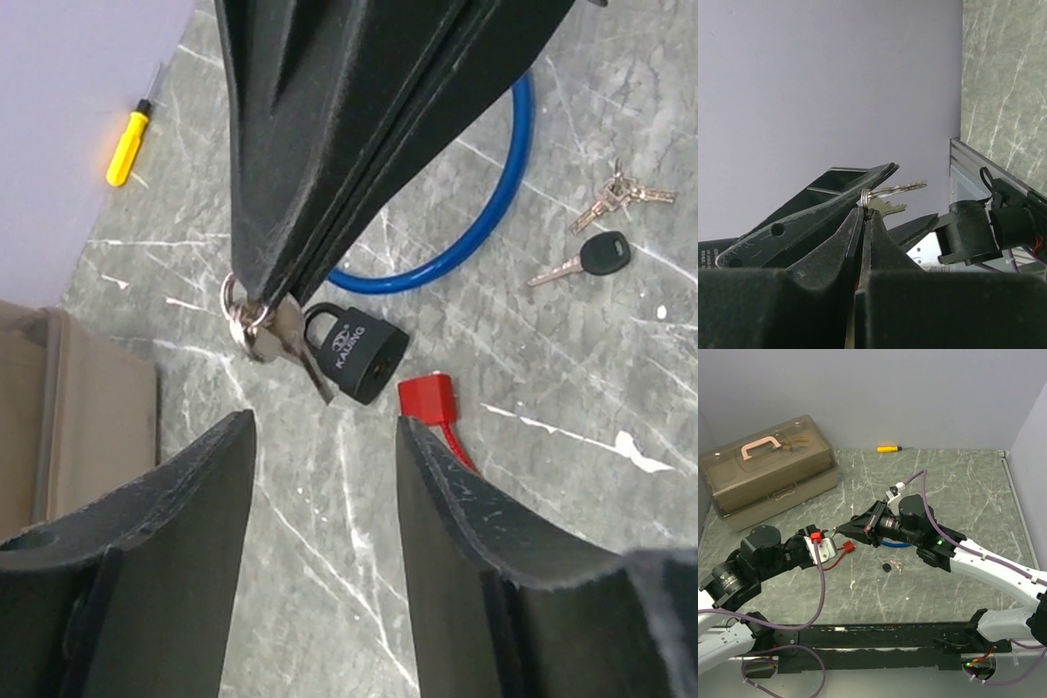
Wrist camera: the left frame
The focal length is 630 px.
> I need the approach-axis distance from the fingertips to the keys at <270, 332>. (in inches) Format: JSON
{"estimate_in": 0.2}
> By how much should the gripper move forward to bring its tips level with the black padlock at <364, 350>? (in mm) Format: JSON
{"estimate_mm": 190}
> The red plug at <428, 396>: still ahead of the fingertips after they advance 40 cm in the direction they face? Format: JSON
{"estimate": false}
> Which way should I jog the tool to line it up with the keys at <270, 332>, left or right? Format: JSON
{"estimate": "left"}
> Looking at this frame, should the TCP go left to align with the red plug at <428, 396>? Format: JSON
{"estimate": false}
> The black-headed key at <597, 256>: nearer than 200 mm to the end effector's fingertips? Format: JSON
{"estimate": false}
